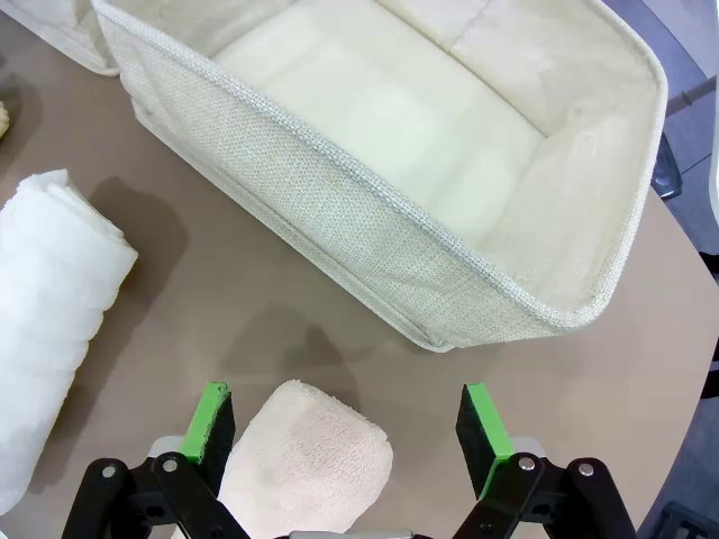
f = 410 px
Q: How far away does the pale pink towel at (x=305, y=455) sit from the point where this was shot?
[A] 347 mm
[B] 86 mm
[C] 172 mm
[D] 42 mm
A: C
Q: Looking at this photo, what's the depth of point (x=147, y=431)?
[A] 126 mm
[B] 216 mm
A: B
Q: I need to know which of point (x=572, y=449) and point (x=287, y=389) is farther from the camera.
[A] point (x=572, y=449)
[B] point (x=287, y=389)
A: A
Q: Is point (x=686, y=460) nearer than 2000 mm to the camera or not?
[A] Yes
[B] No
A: A
